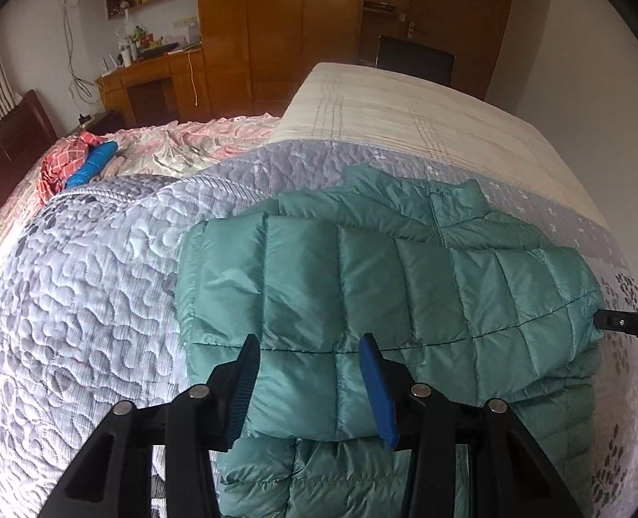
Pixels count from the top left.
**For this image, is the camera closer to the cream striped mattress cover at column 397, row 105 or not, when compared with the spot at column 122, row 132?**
Yep

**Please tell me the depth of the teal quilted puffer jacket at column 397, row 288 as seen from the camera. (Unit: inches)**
8.1 in

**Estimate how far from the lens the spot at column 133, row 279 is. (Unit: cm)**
21.4 cm

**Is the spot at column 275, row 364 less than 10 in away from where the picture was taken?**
Yep

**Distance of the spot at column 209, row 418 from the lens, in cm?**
6.4 cm

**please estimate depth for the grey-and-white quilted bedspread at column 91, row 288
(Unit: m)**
0.185 m

